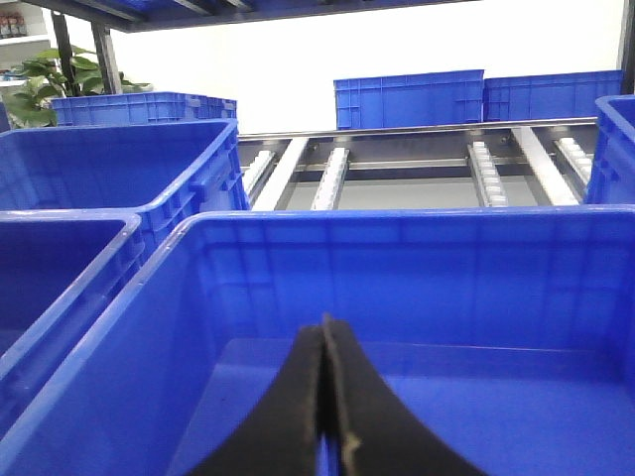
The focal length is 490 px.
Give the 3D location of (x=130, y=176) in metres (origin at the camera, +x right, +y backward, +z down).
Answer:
(-0.321, -0.855, -0.088)

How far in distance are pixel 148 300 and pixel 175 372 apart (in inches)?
3.23

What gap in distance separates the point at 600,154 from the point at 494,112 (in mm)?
1123

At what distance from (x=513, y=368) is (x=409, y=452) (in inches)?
18.48

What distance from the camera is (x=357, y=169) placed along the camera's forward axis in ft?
3.716

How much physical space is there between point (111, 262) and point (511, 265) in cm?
36.6

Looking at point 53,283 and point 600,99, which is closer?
point 53,283

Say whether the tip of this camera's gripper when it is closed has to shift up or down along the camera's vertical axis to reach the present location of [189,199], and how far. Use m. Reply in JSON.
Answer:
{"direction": "up", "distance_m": 0.065}

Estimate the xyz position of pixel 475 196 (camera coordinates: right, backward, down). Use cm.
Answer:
(32.5, -99.0, -6.0)

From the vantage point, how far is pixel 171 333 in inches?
17.06

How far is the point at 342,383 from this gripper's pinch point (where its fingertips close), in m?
0.030

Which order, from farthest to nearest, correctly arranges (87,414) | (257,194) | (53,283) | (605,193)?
(257,194), (605,193), (53,283), (87,414)

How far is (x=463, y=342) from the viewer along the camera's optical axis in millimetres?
511

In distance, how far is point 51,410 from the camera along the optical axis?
0.292m

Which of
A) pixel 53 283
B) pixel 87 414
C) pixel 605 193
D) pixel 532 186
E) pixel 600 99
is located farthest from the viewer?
pixel 532 186

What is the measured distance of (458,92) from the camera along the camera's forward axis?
141.0 cm

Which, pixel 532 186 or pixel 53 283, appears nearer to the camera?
pixel 53 283

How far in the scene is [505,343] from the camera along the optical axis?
50.3 centimetres

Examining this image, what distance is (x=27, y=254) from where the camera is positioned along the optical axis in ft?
1.795

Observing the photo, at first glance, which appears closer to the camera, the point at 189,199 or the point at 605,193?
the point at 189,199

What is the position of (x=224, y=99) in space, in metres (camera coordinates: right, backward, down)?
(-0.369, -2.011, -0.522)

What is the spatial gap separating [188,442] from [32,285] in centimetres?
27.7

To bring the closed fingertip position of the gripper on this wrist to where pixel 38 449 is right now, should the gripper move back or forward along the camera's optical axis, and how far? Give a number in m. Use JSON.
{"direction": "forward", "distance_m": 0.163}

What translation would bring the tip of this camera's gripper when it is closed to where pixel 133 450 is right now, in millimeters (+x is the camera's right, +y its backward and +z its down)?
(-140, -257, 138)

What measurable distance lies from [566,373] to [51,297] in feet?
1.841

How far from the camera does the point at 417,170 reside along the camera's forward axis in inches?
43.52

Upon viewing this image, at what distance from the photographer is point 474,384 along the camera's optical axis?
0.472m
